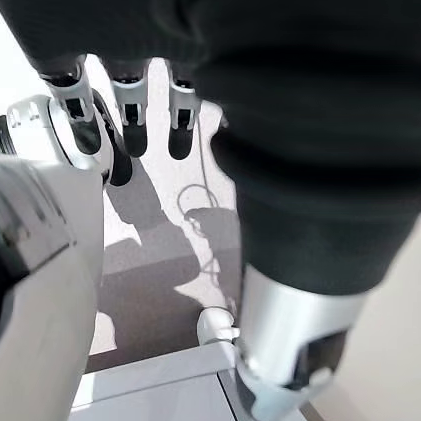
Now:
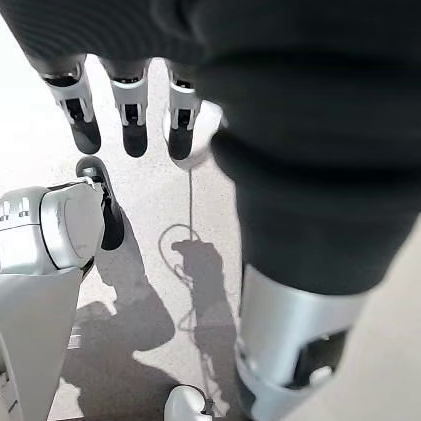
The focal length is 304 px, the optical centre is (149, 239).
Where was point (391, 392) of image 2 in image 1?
[418, 267]
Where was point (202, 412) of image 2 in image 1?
[232, 326]
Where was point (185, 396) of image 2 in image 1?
[215, 316]
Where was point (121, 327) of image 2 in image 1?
[145, 261]
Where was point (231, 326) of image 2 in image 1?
hidden
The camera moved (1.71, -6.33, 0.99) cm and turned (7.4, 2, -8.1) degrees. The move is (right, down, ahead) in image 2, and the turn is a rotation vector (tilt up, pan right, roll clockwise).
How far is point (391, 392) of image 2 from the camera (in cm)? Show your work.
Same point in image 1: (418, 267)
Lens distortion: small
Corrected for the turn = (418, 267) rotated by (-7.4, -2, 8.1) degrees = (398, 343)
Disparity in y = 343 - 392 = -49 px
Pixels from centre = 343 - 239 = 104 px
Depth = (focal length * move down - pixels from centre * move ahead) / disparity = (304 * (-6.33) - 104 * 0.99) / (-49) = (-1924.32 - 102.96) / (-49) = -2027.28 / (-49) = 41.4 cm
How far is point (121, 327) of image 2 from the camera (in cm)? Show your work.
Same point in image 1: (145, 261)
Lens distortion: small
Corrected for the turn = (145, 261) rotated by (-7.4, -2, 8.1) degrees = (128, 299)
Disparity in y = 299 - 327 = -28 px
Pixels from centre = 299 - 239 = 60 px
Depth = (focal length * move down - pixels from centre * move ahead) / disparity = (304 * (-6.33) - 60 * 0.99) / (-28) = (-1924.32 - 59.4) / (-28) = -1983.72 / (-28) = 70.8 cm
